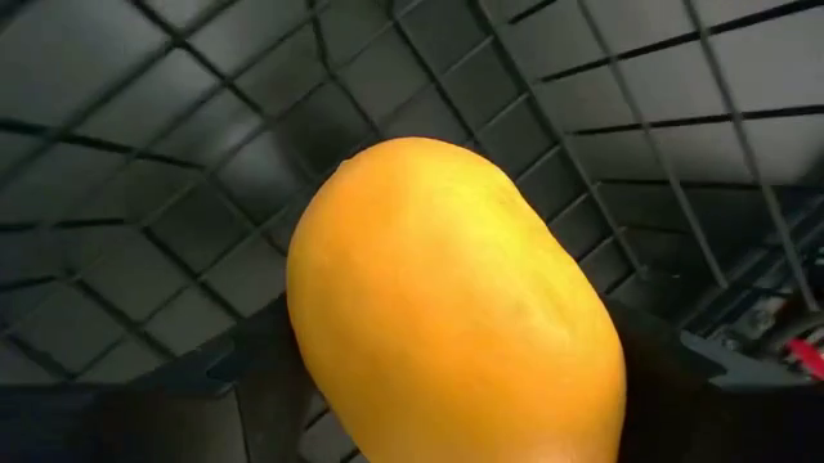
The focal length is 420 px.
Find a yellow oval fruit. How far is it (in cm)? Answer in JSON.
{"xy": [461, 353], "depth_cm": 6.6}
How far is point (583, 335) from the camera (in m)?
0.07
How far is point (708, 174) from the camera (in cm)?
19.2
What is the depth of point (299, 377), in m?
0.08
